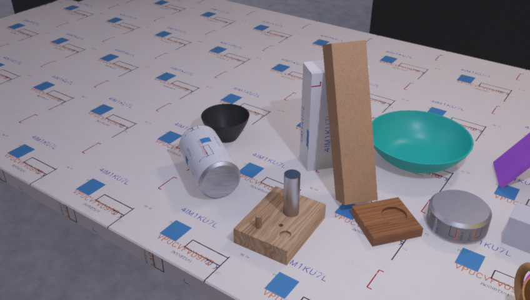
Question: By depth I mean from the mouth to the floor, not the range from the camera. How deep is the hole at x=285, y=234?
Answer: 0.4 centimeters

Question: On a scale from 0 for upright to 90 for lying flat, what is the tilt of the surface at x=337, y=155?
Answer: 0 degrees

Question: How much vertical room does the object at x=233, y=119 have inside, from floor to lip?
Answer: 4.0 centimeters

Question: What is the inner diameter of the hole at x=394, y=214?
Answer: 3.7 centimeters

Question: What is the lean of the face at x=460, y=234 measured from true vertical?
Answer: 0 degrees

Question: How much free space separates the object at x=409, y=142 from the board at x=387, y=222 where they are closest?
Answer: 6.0 centimeters

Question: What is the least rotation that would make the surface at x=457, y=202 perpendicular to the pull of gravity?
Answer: 0 degrees

